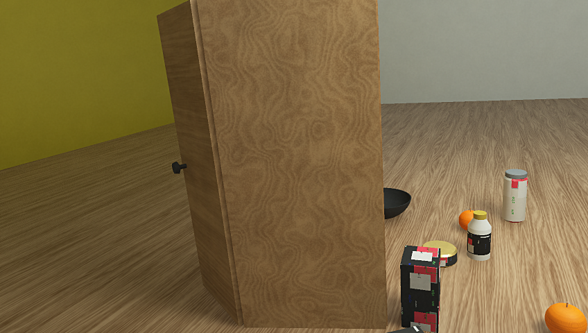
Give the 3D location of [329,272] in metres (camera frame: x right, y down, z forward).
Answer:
(0.067, 0.204, 0.764)

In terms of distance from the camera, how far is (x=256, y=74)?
67.6 cm

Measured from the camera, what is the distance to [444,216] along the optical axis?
125.9cm

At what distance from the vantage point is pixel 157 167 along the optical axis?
2.20 metres

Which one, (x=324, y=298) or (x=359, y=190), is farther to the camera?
(x=324, y=298)

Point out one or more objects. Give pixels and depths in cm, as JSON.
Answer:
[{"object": "jar", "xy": [514, 195], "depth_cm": 114.4}, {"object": "bottle", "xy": [478, 236], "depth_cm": 97.4}, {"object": "box", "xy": [420, 288], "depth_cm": 74.5}]

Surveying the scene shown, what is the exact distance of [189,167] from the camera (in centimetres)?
86.6

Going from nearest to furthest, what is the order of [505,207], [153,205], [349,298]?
1. [349,298]
2. [505,207]
3. [153,205]

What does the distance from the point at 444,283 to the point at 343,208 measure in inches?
14.56

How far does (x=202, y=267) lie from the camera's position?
37.72 inches

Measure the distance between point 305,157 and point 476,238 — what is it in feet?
1.78

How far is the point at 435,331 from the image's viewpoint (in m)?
0.76

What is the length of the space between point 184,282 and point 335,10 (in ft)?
2.46

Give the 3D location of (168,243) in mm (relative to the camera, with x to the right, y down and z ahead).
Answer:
(-395, 240, 1252)

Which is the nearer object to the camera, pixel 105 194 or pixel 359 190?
pixel 359 190

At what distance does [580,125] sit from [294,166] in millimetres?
2248

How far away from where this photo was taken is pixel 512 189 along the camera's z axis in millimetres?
1142

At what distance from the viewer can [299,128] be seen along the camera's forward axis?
692 millimetres
